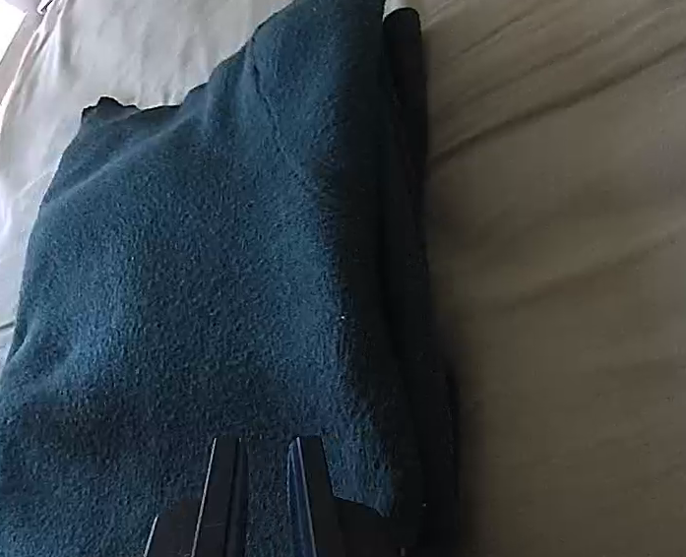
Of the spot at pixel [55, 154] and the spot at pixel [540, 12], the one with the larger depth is the spot at pixel [55, 154].
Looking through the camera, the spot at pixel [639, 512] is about 4.7 in away.
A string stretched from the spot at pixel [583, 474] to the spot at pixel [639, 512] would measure 0.7 in.
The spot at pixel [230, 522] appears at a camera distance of 3.6 in.
